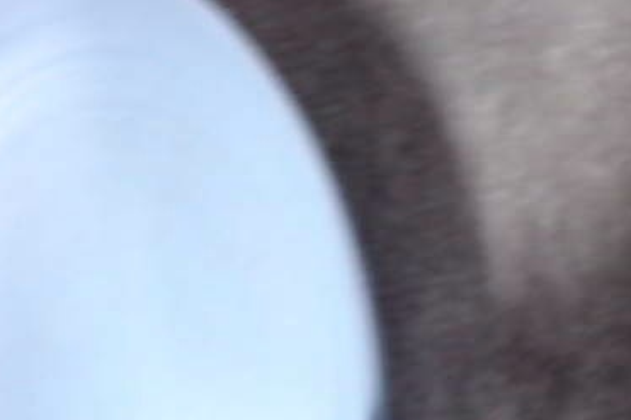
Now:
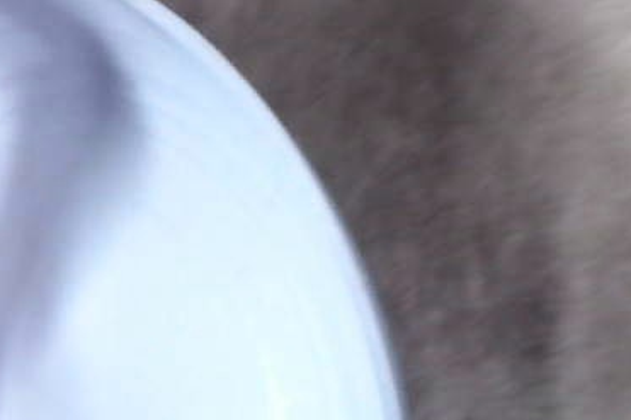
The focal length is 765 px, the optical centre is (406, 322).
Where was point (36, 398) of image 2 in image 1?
out of view
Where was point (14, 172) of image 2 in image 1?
out of view
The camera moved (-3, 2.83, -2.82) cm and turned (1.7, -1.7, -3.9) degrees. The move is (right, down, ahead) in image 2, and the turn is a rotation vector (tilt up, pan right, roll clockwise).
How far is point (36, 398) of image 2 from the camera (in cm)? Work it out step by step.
In image 1: out of view, so can't triangulate
Depth by eye ≈ 19.2 cm
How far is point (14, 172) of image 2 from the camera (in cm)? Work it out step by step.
In image 1: out of view, so can't triangulate
Depth by eye ≈ 18.2 cm
